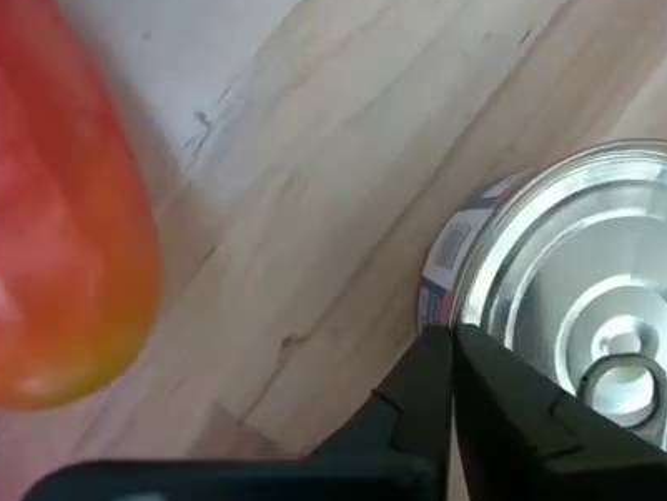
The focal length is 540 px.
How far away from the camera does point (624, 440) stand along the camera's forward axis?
5.7cm

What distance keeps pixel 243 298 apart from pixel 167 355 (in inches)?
0.93

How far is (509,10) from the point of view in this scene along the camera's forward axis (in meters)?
0.139

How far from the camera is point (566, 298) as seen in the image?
4.38 inches

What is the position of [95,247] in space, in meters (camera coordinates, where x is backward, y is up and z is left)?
(-0.094, 0.001, 0.038)

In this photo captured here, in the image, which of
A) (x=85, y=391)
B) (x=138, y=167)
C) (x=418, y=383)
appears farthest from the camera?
(x=138, y=167)

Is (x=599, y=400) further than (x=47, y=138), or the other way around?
(x=599, y=400)

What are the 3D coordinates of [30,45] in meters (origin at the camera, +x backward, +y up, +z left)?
(-0.094, 0.033, 0.048)

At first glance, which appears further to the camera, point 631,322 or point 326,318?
point 326,318

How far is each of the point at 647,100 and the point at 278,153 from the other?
0.105 meters

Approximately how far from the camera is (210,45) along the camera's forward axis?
136 mm

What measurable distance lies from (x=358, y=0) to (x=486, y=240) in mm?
71

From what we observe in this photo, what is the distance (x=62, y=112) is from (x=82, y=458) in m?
0.091

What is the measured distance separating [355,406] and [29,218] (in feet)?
0.302

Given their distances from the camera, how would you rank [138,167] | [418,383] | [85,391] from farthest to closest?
[138,167], [85,391], [418,383]

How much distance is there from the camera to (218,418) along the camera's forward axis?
14.5cm

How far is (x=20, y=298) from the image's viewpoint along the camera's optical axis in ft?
0.288

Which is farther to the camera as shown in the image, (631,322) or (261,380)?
(261,380)

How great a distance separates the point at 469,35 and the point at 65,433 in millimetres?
145

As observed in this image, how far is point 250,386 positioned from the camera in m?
0.145

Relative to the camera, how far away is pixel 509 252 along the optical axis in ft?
0.361

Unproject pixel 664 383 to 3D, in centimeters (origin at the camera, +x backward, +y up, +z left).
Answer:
(-11.1, -3.0, -7.4)

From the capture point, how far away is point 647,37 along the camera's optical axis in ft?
0.466
